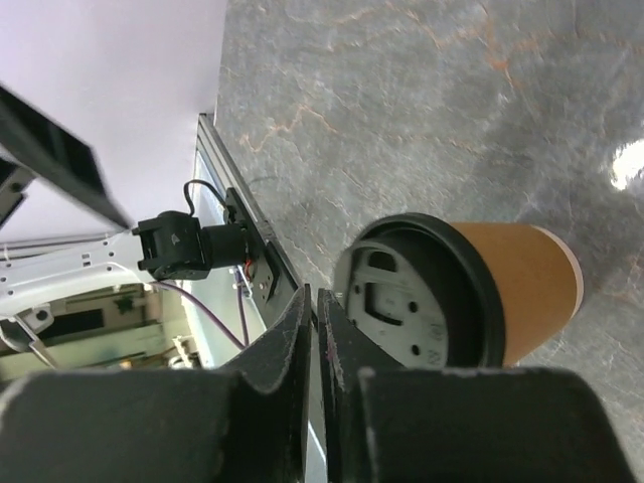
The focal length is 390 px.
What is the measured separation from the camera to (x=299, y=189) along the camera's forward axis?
44.5 cm

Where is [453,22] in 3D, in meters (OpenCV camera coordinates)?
(0.083, -0.138, 0.244)

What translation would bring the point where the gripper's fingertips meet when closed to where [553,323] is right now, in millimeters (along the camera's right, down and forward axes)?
(107, 16, 26)

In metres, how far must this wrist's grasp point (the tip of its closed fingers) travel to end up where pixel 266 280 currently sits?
0.40

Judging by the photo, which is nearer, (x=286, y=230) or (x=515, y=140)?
(x=515, y=140)

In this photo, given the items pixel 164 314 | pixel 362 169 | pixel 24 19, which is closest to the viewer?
pixel 362 169

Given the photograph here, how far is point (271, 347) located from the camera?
89 millimetres

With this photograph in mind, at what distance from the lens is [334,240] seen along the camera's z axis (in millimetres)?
395

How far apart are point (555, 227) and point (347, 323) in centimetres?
15.7

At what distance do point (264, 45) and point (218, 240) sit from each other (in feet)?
0.85

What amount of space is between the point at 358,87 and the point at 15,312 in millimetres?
484

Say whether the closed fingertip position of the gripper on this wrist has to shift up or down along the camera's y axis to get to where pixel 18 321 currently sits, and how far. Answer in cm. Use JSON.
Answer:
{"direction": "down", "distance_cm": 10.1}

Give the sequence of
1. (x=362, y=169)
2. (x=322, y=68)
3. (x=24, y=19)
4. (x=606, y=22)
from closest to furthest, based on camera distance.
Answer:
(x=606, y=22), (x=362, y=169), (x=322, y=68), (x=24, y=19)

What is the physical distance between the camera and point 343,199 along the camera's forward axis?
0.37 metres

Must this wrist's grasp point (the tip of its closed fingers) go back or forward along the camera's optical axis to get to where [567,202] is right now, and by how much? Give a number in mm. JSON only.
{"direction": "forward", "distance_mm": 51}

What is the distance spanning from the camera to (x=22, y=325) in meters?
0.61

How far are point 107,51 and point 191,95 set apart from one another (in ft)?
0.49

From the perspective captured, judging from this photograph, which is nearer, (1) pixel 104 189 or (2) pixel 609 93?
(2) pixel 609 93

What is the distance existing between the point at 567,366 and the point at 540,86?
0.15 metres

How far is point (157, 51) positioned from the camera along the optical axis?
2.107 ft

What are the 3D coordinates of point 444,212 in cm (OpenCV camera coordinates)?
(8.5, -2.0, 27.0)

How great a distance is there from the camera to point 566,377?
0.111 ft

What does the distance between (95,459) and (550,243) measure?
0.21 metres

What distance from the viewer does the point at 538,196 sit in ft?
0.70

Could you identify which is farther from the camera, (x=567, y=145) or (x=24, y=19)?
(x=24, y=19)

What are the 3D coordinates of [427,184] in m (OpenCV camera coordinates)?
(0.076, -0.041, 0.280)

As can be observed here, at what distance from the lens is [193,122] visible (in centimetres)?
75.9
